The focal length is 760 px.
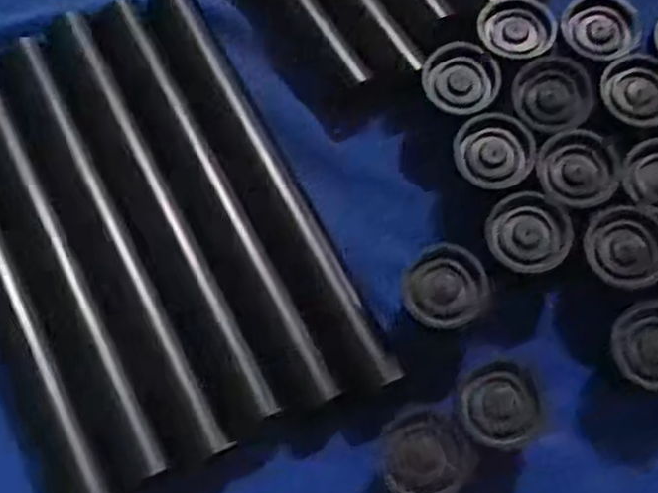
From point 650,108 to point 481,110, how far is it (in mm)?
73

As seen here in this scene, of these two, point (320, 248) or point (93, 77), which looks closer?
point (320, 248)

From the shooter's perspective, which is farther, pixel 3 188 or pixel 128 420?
pixel 3 188

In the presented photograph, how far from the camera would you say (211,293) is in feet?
1.082

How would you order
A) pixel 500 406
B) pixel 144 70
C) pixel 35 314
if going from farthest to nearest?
pixel 144 70
pixel 35 314
pixel 500 406

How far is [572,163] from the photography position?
0.323 meters

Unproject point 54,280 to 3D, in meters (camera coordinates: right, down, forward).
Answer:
(-0.121, 0.015, 0.336)

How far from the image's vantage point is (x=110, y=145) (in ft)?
1.162

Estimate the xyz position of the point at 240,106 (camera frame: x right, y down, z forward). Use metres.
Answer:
(-0.041, -0.065, 0.354)

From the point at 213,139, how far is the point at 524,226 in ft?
0.481

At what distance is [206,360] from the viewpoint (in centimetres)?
32.1

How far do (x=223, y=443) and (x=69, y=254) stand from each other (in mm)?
110

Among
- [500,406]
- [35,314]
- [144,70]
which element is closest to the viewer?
[500,406]

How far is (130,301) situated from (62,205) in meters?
0.057

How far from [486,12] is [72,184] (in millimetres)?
206

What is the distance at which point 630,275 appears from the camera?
303mm

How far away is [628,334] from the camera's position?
0.301m

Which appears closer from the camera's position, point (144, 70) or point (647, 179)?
point (647, 179)

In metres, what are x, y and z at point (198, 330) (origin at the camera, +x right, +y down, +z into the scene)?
(-0.056, 0.036, 0.325)

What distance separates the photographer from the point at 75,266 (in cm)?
33.7

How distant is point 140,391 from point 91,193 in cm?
9.4

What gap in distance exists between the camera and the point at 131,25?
1.223 ft

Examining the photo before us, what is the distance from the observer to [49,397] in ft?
1.053
